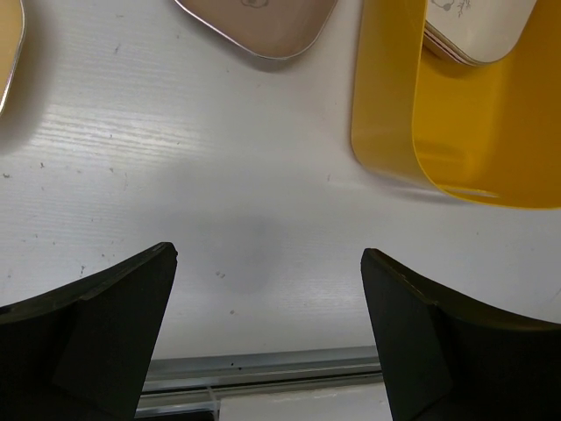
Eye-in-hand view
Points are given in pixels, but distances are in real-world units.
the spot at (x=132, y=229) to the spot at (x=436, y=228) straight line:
32 cm
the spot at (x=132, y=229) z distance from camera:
30 cm
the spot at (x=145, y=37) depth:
28 cm
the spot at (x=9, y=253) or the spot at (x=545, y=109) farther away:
The spot at (x=545, y=109)
